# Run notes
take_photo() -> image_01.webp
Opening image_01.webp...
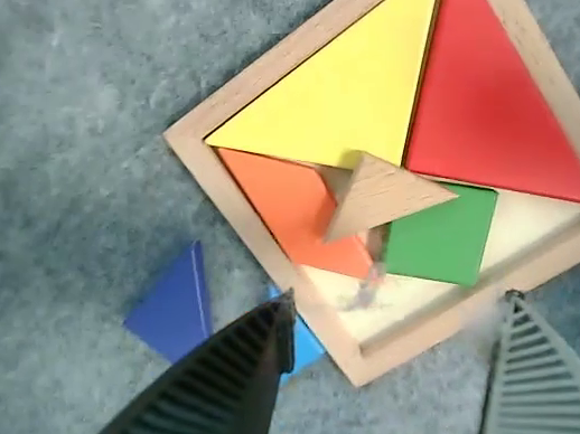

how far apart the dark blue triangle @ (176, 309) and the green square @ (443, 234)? 4.1 inches
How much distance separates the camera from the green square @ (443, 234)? 6.8 inches
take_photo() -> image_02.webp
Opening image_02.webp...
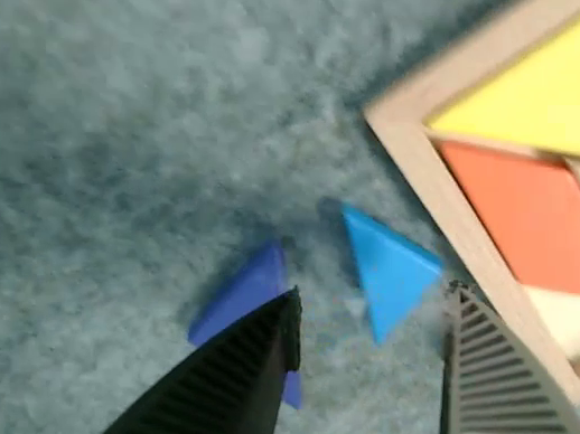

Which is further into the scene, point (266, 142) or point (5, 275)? point (5, 275)
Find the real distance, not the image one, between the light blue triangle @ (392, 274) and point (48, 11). 4.5 inches
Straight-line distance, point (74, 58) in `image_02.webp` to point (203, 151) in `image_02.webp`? 1.6 inches
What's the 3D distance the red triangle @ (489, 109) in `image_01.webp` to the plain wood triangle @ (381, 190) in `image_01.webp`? 1.7 inches
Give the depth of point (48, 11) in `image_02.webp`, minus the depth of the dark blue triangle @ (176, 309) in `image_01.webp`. -2.6 inches
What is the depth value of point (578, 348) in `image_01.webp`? 7.4 inches
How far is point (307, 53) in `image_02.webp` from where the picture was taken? 5.1 inches
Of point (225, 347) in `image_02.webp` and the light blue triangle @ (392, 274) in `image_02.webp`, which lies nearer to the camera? point (225, 347) in `image_02.webp`
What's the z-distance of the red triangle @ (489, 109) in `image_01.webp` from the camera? 6.4 inches
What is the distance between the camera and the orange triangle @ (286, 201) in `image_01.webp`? 7.1 inches
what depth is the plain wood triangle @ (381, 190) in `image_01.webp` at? 6.5 inches
